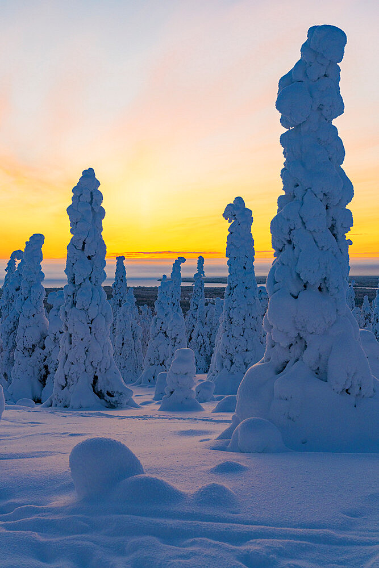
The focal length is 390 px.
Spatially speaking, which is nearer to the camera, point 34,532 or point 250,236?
point 34,532

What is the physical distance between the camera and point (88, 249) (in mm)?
14859

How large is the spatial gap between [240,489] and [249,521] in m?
0.64

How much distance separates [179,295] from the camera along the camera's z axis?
34.3m

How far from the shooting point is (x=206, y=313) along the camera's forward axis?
42.3m

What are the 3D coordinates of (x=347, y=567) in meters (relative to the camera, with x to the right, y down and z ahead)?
(0.95, 1.71, 2.34)

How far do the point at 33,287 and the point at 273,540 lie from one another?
2062cm

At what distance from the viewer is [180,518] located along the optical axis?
2928 mm

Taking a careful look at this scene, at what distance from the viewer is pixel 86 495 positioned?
3291 mm

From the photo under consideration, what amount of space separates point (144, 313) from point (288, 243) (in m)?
51.0

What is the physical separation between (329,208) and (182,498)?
5.54 m

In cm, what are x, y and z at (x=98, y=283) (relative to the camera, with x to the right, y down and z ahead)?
(-354, -1, 1512)

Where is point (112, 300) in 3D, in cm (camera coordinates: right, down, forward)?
(-780, 170, 3947)

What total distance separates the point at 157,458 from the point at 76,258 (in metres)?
11.3

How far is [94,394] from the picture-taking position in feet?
47.1

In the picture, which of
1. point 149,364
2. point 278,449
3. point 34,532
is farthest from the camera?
point 149,364

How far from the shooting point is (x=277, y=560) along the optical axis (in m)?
2.41

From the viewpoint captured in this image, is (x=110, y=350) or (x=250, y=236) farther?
(x=250, y=236)

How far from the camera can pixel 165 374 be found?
18.4 m

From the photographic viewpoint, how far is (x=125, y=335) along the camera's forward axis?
1324 inches

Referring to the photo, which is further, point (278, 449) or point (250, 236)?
point (250, 236)

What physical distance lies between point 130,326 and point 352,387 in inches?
1135

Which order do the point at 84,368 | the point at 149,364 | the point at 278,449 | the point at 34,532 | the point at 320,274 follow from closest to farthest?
the point at 34,532, the point at 278,449, the point at 320,274, the point at 84,368, the point at 149,364
